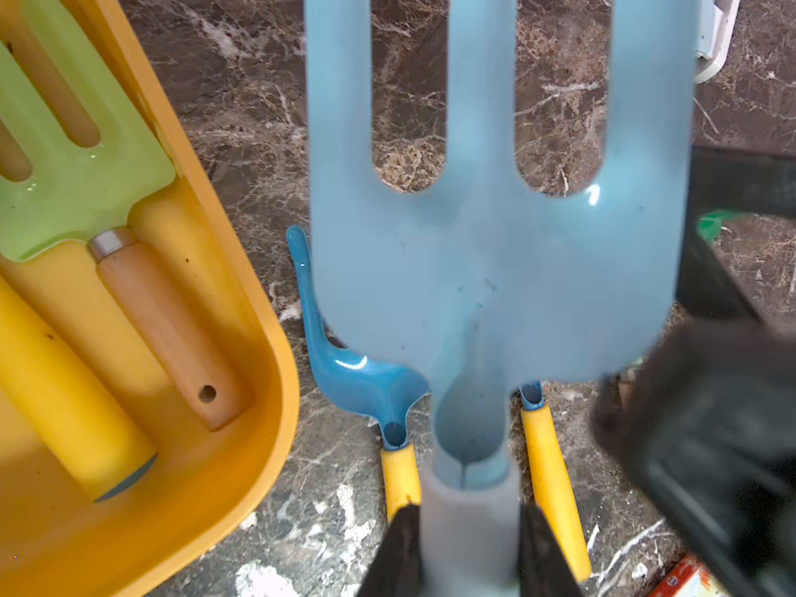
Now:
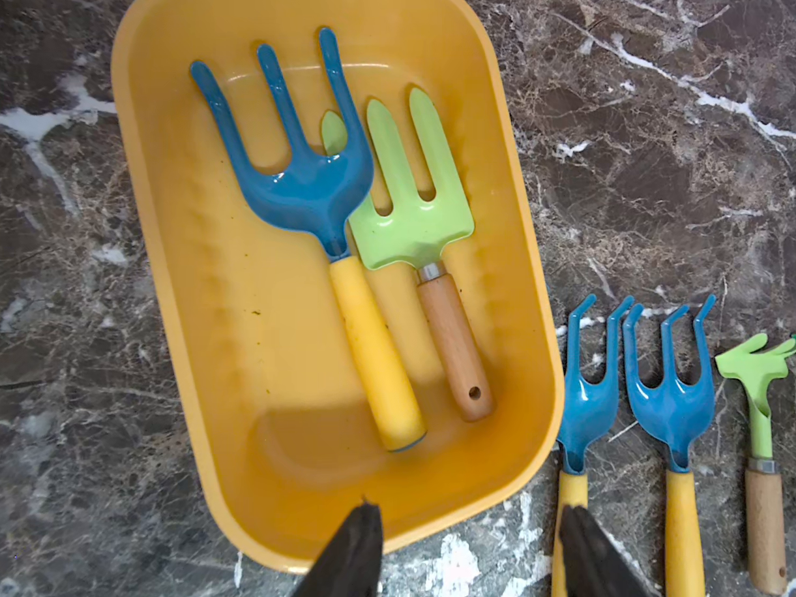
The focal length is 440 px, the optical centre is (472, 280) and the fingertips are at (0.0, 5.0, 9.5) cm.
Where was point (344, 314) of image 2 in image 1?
out of view
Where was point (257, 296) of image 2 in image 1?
out of view
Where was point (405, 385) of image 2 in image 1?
[102, 407]
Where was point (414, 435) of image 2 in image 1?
[126, 469]
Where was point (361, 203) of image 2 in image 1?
out of view
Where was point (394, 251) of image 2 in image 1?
[54, 228]
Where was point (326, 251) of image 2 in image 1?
out of view
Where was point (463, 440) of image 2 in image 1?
[220, 450]
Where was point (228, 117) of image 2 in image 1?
out of view
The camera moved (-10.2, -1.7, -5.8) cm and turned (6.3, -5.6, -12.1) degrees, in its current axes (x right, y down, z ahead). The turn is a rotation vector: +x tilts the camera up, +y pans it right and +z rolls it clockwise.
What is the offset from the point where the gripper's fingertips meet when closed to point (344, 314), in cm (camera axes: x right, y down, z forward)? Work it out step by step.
Match in image 1: out of view, so can't triangulate
Estimated depth ≈ 23.6 cm
Right of the camera = (x - centre x) * depth / focal length = (344 - 472) * 23.6 / 440 = -6.9 cm
Down from the camera = (y - centre y) * depth / focal length = (314 - 280) * 23.6 / 440 = 1.8 cm
Offset = (right, down, depth) - fingertips = (-6.9, 1.8, 23.6) - (0.0, 5.0, 9.5) = (-6.9, -3.2, 14.1) cm
Would the fingertips close on that exact spot? no
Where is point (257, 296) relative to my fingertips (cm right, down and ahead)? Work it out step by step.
Match in image 1: out of view, so can't triangulate
Estimated depth ≈ 23.6 cm
Right of the camera = (x - centre x) * depth / focal length = (257 - 472) * 23.6 / 440 = -11.5 cm
Down from the camera = (y - centre y) * depth / focal length = (296 - 280) * 23.6 / 440 = 0.9 cm
Offset = (right, down, depth) - fingertips = (-11.5, 0.9, 23.6) - (0.0, 5.0, 9.5) = (-11.5, -4.1, 14.1) cm
Would the fingertips close on that exact spot? no
